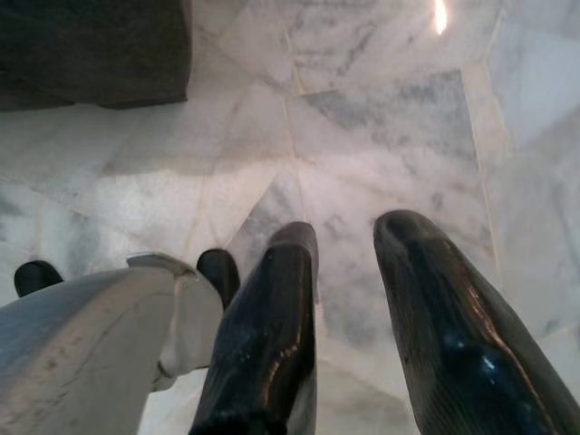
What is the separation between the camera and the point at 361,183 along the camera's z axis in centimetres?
63.2

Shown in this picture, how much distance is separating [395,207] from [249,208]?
10.01 inches

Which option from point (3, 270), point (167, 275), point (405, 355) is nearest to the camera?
point (405, 355)

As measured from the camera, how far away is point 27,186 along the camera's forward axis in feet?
2.010

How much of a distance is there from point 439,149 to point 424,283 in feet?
2.055

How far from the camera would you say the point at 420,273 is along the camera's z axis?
0.228 feet

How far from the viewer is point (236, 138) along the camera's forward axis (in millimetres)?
626

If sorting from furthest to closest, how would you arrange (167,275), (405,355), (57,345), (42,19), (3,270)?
(3,270)
(42,19)
(167,275)
(57,345)
(405,355)

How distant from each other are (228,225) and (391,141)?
1.046ft

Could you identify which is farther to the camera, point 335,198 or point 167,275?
point 335,198

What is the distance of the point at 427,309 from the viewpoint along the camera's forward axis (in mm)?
66

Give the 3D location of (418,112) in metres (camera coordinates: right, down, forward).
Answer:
(0.227, -0.172, 0.634)

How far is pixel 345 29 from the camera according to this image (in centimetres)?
62.8

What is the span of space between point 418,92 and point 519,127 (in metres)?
0.190

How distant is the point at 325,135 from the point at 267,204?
0.157 metres

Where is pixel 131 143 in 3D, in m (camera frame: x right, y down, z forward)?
(-0.268, -0.115, 0.619)

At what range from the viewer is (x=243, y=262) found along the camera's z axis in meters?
0.625

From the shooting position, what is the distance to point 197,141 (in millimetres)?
623

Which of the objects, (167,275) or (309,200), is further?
(309,200)

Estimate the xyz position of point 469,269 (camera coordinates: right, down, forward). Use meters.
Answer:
(0.034, 0.011, 0.068)

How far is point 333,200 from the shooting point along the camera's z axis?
24.81 inches

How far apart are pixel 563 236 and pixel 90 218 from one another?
0.830 m

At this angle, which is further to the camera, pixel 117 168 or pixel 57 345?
pixel 117 168
